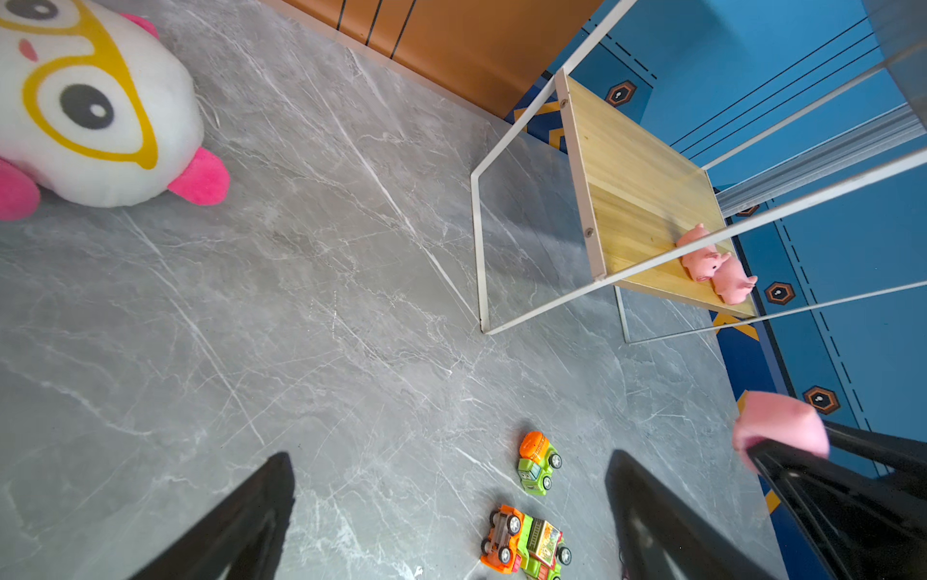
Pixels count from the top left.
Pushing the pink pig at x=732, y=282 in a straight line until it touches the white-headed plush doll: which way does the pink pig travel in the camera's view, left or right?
left
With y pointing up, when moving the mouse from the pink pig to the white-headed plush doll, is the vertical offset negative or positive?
positive
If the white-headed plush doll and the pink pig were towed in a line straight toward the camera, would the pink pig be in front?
no
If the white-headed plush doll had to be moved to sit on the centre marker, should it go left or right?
right
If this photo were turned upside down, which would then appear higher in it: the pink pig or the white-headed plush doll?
the pink pig
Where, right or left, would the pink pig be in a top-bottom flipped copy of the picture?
right
